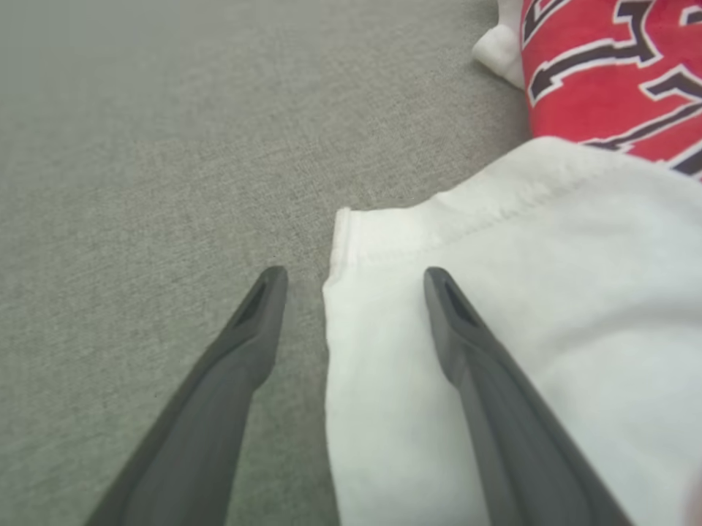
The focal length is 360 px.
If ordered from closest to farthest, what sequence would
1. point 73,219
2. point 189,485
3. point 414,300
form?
point 189,485
point 414,300
point 73,219

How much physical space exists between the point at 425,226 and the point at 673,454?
8.4cm

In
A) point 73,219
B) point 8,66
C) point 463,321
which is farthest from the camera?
point 8,66

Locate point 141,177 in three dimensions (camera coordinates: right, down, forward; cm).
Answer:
(-8.5, -3.5, 14.7)

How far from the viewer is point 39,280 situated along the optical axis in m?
0.128

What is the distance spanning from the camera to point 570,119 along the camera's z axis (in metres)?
0.106

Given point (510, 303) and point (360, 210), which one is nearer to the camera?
point (510, 303)

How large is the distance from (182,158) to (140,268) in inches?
2.02

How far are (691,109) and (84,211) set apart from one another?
8.35 inches

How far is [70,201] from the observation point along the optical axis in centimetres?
14.6

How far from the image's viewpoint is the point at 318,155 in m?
0.143

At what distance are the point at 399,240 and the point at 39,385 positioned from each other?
120mm

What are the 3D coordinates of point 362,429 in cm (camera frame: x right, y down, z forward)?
(0.3, 4.4, 9.4)

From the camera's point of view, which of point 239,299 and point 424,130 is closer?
point 239,299

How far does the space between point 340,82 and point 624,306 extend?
0.144 meters

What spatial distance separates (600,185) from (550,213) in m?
0.014

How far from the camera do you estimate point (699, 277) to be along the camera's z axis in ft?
0.264

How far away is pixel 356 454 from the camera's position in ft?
0.301

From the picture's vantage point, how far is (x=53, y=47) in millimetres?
216

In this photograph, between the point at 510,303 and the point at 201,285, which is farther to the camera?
the point at 201,285

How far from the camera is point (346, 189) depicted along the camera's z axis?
13.3cm

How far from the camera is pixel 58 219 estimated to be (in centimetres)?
14.2

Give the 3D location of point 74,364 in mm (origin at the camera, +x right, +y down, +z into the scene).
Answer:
(-85, 31, 112)
